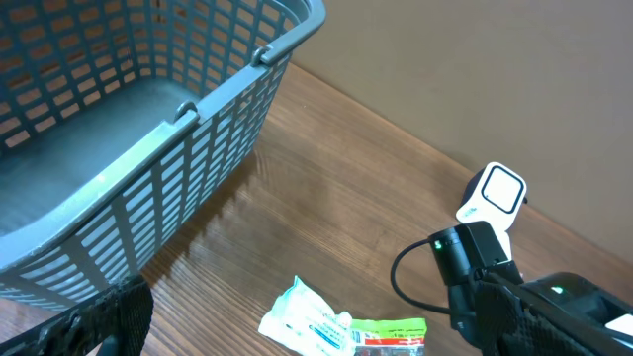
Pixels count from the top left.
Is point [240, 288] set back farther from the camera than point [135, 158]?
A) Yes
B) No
A)
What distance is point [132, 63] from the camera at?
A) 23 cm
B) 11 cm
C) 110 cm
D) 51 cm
D)
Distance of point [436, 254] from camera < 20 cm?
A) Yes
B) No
B)
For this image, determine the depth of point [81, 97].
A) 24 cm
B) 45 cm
B)
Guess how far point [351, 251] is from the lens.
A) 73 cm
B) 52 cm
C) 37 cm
B)
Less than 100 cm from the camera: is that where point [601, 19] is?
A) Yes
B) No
A)
